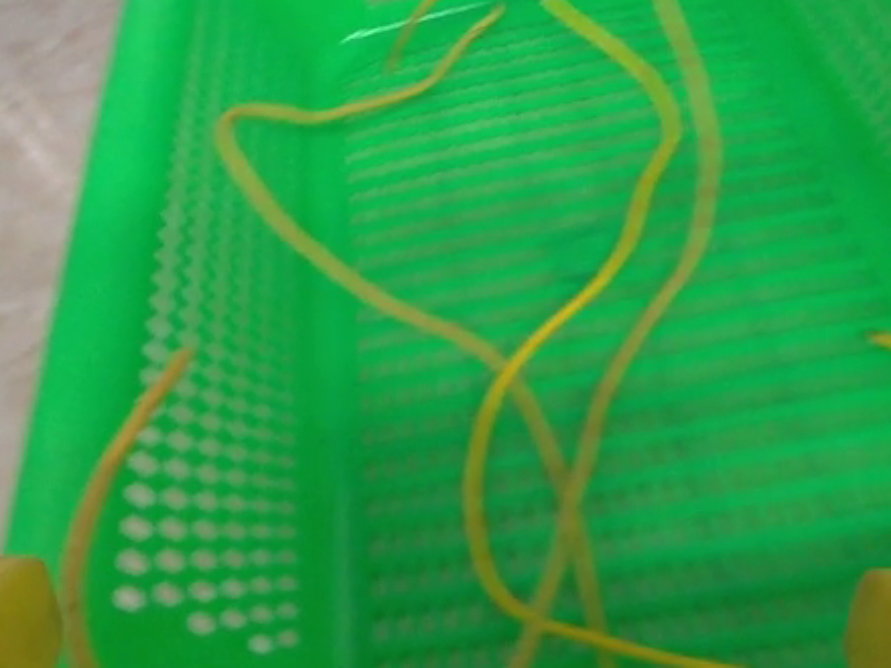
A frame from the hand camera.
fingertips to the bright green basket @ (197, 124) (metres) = 0.193
